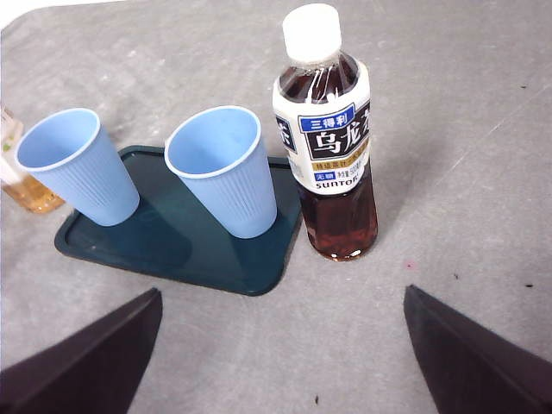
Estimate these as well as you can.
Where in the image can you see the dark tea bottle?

(327, 139)

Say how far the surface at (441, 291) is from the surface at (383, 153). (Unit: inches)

I get 6.5 inches.

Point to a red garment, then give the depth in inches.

I can't tell, because I don't see any red garment.

